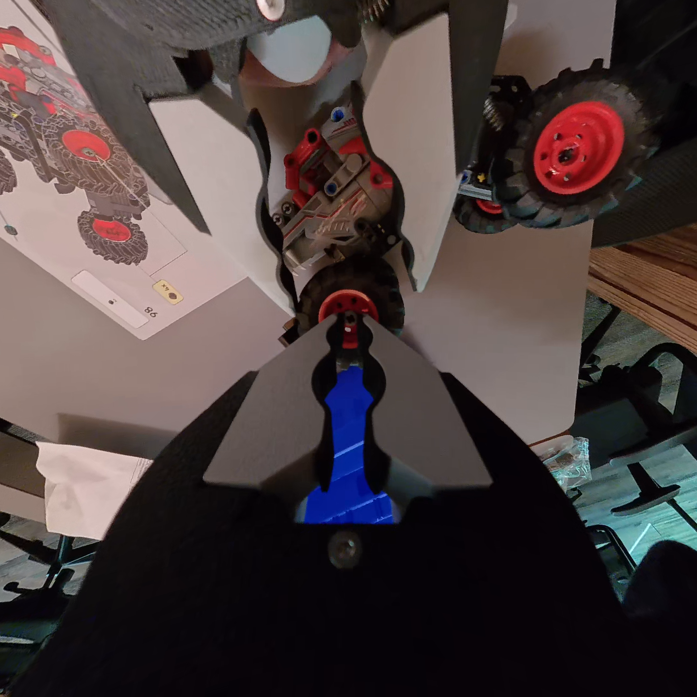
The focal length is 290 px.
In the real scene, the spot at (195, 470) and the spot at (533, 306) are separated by 333 mm, point to point.
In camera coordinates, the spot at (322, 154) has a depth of 155 mm.
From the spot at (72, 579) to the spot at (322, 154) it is 3529 mm.
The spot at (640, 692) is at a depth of 39 mm.
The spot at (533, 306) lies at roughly 301 mm from the camera.
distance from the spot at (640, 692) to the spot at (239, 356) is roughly 291 mm
